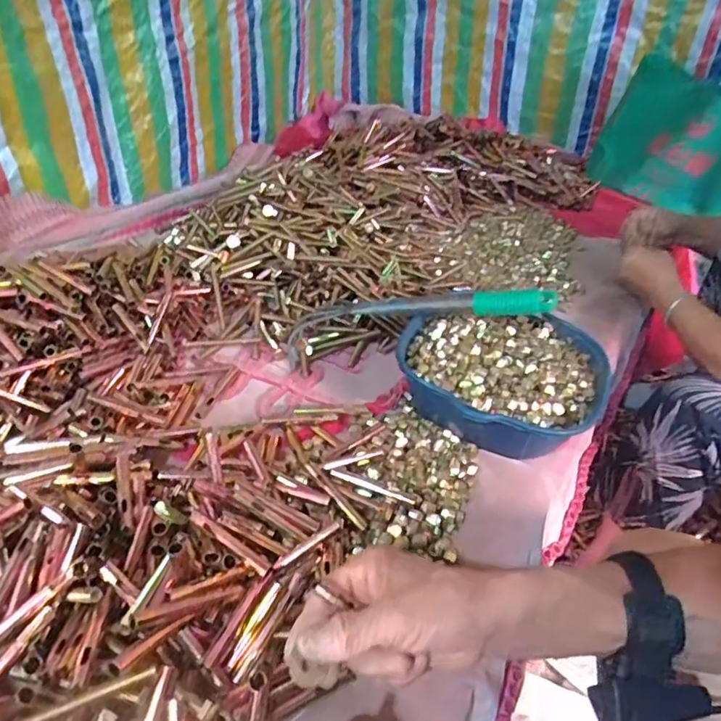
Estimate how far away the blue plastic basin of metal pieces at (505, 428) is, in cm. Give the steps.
Edges: (402, 372), (611, 372)
Physical size ≈ 24.3 cm
Size in pixels = 611 - 402 = 209 px
Focal length ≈ 550 px
Distance from the camera = focal length · physical size / size in pixels = 550 · 24.3 / 209 = 63.9 cm
